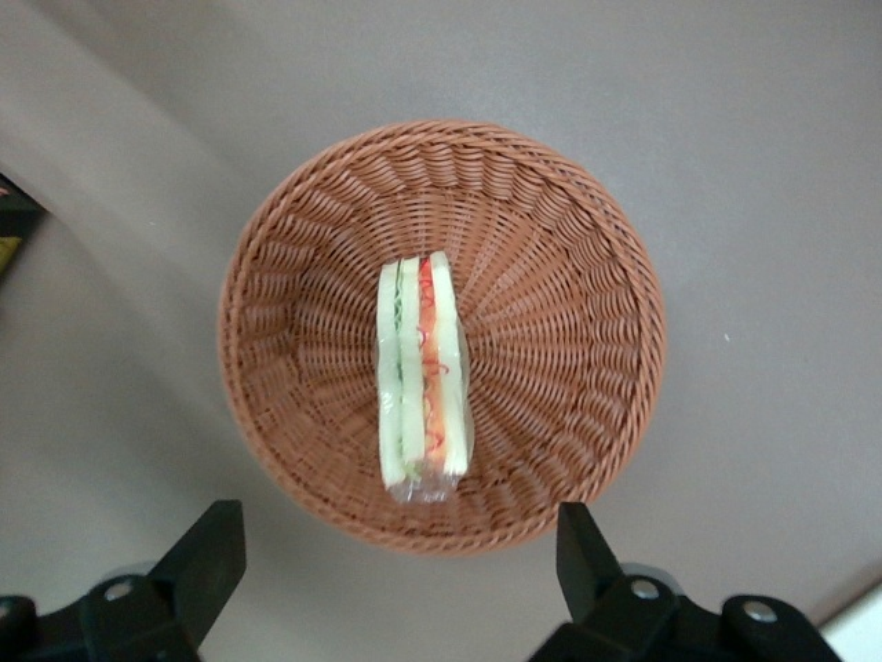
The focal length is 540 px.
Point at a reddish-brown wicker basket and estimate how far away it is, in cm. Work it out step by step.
Pixel: (579, 247)
Edge pixels: (259, 458), (623, 215)
Size in pixels = √((623 - 259)² + (458 - 215)²) = 438 px
True size ≈ 28.7 cm
Depth = focal length × true size / size in pixels = 540 × 28.7 / 438 = 35.4 cm
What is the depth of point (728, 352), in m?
0.391
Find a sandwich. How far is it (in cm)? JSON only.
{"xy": [423, 381], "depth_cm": 30.7}
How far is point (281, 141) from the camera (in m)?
0.374
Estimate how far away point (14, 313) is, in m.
0.413
